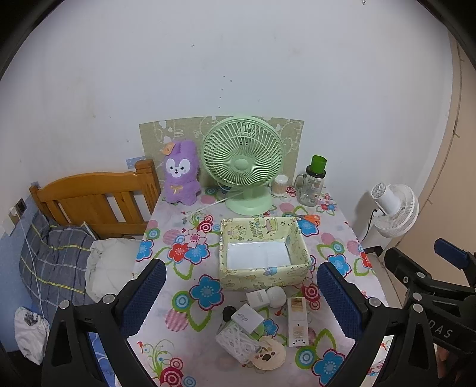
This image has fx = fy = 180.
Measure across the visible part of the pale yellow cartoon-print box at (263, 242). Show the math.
Actual span: about 18.4 cm
Opposite edges: (263, 217), (265, 289)
Apparent span = sqrt((265 - 263)^2 + (289 - 217)^2) = 72 px
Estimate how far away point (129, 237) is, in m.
0.864
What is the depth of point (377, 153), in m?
0.692
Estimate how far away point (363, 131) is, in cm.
62.1
